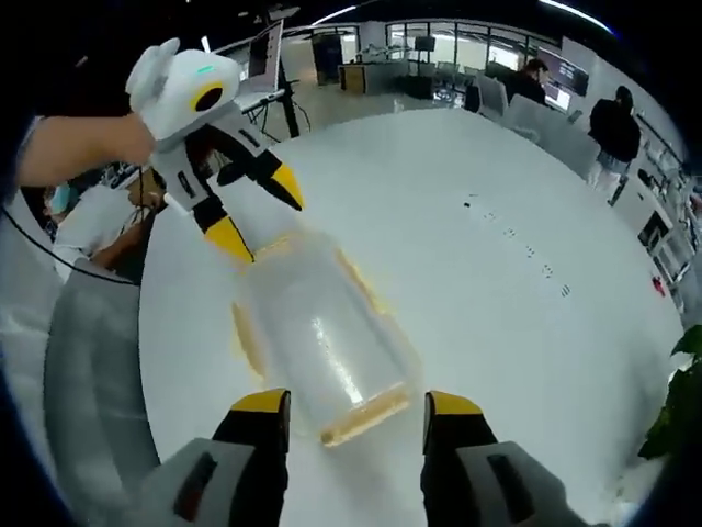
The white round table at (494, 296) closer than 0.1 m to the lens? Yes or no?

no

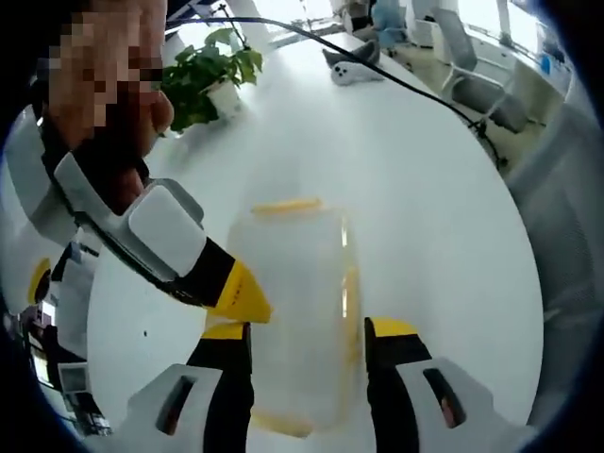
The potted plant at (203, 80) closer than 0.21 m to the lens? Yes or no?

no

